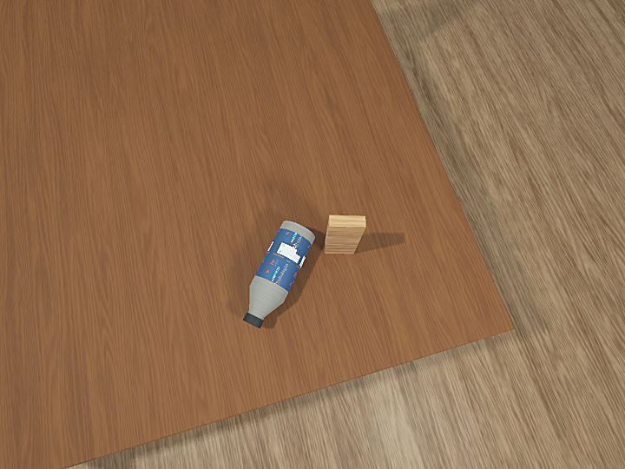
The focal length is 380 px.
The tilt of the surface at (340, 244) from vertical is 0 deg.
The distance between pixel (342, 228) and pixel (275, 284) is 0.14 m.
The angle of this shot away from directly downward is 18 deg.
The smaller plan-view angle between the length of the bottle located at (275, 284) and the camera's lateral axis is 65 deg.
